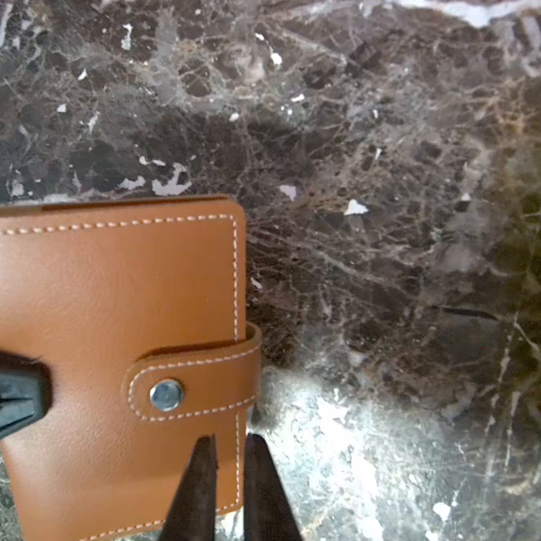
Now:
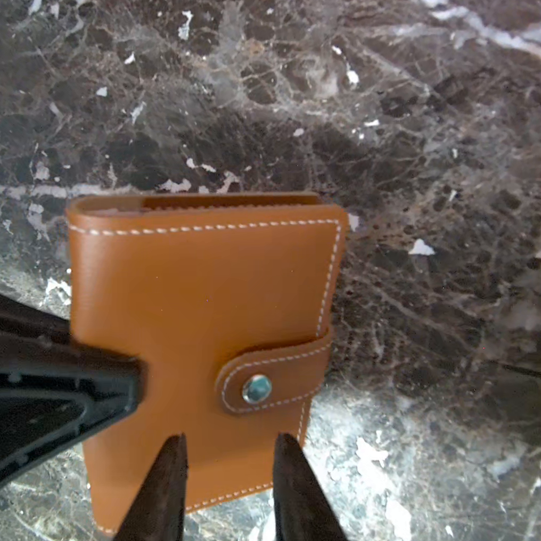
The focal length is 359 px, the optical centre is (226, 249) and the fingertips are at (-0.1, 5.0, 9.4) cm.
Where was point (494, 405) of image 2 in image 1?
[440, 349]
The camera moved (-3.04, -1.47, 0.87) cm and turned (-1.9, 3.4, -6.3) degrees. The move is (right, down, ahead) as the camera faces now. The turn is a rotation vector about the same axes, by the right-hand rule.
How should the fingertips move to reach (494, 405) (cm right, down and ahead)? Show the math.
Same point in image 1: (440, 349)
Lens distortion: small
Corrected for the turn = (440, 349) rotated by (1.9, -3.4, 6.3) degrees = (399, 354)
Disparity in x = 399 − 494 = -95 px
Pixels from centre = 399 − 226 = 173 px
Depth = (focal length × move right − pixels from centre × move ahead) ÷ disparity = (359 × (-3.04) − 173 × 0.87) ÷ (-95) = (-1091.36 − 150.51) ÷ (-95) = -1241.87 ÷ (-95) = 13.1 cm
Right of the camera ≈ 9.8 cm
Down from the camera ≈ 5.3 cm
Offset = (right, down, depth) − fingertips = (9.8, 5.3, 13.1) − (-0.1, 5.0, 9.4) = (9.9, 0.3, 3.7) cm
Between the fingers? no
